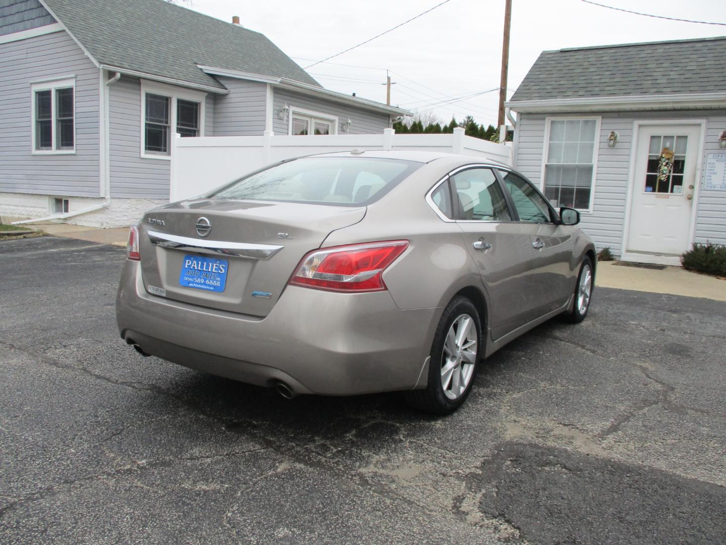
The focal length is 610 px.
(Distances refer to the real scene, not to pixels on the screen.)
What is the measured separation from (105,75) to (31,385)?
1128cm

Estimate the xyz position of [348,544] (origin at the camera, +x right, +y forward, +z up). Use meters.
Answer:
(-0.06, 2.29, -1.02)

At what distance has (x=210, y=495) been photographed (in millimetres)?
2584

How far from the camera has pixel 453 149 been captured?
9367mm

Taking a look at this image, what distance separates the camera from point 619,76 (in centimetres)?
1102

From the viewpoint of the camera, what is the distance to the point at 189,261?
3.17 m

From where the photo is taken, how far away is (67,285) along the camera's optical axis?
7.02m

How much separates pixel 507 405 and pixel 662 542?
1.43 m

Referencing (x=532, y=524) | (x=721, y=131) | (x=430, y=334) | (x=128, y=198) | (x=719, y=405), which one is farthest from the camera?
(x=128, y=198)

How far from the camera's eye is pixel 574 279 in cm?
557

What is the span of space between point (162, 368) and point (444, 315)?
2091mm

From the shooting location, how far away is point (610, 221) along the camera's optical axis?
10.9 metres

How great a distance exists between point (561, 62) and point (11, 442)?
11745 millimetres

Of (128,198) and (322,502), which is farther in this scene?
(128,198)

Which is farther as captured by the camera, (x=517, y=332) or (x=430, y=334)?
(x=517, y=332)

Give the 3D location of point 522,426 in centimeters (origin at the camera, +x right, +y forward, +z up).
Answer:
(90, 342, -86)

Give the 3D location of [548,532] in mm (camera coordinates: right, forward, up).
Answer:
(731, 2404, -1023)

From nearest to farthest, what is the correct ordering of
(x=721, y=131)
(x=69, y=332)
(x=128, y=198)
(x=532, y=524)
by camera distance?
(x=532, y=524) → (x=69, y=332) → (x=721, y=131) → (x=128, y=198)

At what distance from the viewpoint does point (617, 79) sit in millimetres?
10977

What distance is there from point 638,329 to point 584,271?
0.74 metres

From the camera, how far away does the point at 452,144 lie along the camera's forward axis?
934 centimetres

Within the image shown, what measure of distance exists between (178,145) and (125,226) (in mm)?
2603

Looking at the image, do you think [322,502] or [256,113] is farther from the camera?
[256,113]
